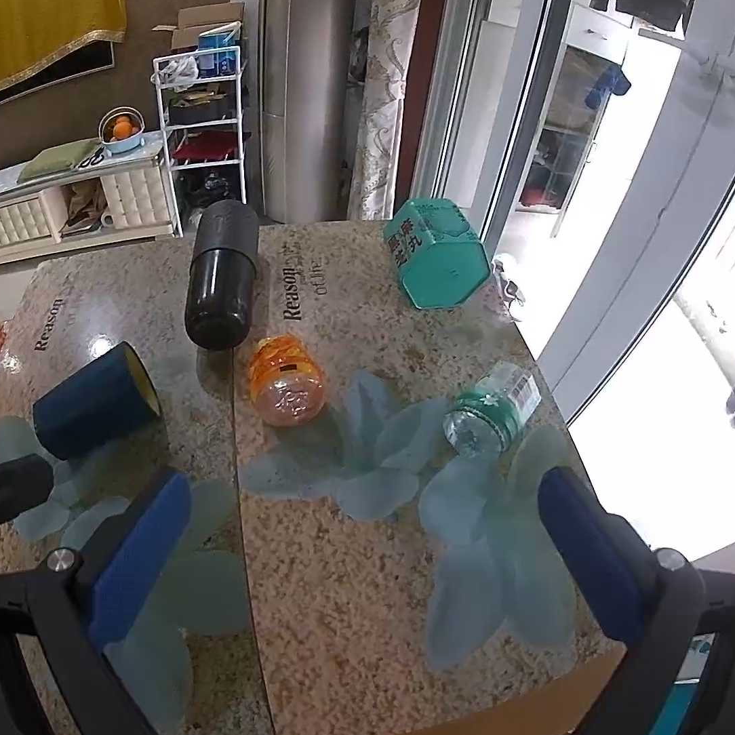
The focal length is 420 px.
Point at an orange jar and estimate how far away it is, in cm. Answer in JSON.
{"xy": [285, 375], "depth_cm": 32.7}
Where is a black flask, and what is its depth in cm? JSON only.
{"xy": [224, 253], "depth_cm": 40.8}
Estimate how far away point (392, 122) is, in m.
1.378
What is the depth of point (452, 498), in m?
0.341
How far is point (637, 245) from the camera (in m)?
0.591
